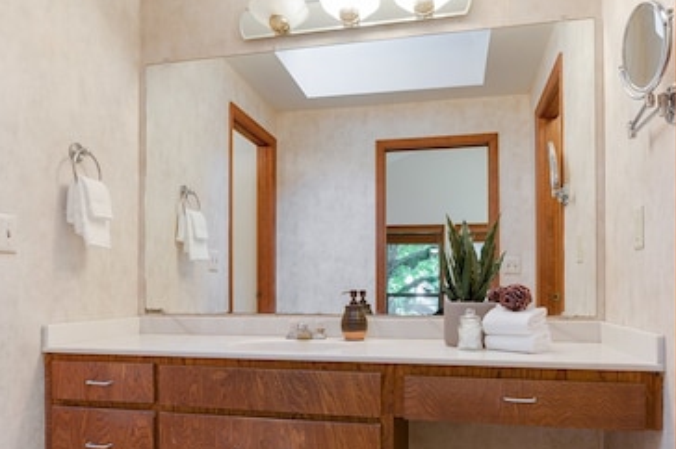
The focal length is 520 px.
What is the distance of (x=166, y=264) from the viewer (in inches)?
88.6

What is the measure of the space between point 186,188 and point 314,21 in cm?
86

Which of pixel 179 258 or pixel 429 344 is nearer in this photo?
pixel 429 344

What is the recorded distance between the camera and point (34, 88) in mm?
1756

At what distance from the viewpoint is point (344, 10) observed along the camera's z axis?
7.15 feet

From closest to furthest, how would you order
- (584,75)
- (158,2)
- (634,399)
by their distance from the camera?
(634,399) → (584,75) → (158,2)

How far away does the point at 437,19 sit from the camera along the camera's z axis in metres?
2.15

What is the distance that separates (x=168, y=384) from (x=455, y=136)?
54.6 inches

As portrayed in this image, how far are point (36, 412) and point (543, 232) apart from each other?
1880 millimetres

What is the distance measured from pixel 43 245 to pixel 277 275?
2.81ft

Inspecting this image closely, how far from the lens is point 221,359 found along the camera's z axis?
1.56 metres

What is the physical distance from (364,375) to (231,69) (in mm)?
1458

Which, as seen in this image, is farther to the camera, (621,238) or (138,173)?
(138,173)

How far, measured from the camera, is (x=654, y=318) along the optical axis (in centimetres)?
139

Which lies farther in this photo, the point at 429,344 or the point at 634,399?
the point at 429,344

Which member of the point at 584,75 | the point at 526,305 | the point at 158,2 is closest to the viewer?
the point at 526,305

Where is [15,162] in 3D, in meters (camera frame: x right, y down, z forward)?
(-1.00, -0.18, 1.65)

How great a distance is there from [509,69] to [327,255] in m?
0.99

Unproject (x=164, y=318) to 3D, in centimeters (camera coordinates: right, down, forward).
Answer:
(-75, 41, 222)

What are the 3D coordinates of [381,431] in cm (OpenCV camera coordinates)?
(13, 60, 144)

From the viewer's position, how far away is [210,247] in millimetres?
2223

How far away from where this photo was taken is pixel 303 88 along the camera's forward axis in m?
2.23

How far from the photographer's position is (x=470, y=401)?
1401mm
